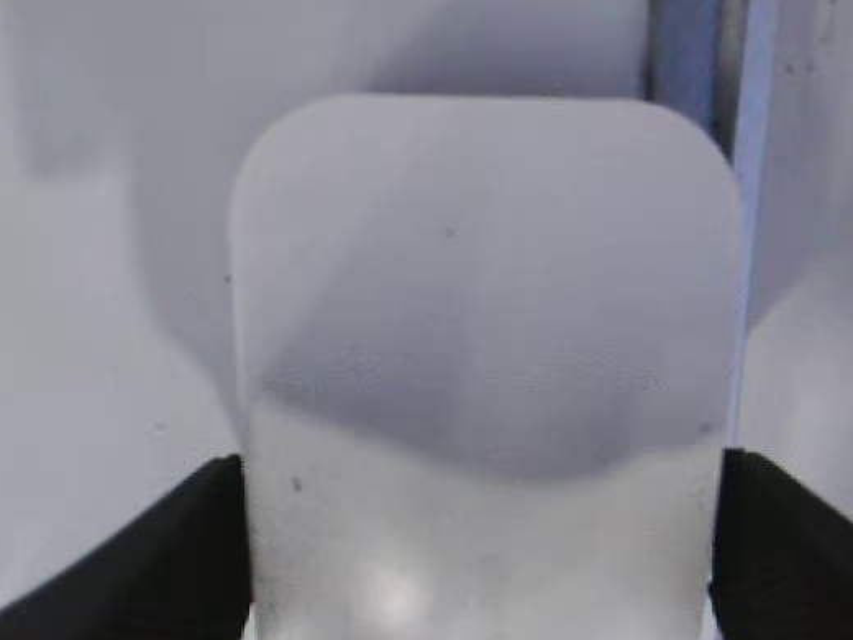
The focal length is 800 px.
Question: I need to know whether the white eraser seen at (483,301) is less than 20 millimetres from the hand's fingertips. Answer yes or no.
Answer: No

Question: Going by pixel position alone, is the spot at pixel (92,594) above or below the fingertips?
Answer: Below

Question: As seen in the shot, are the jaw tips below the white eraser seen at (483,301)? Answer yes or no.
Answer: Yes

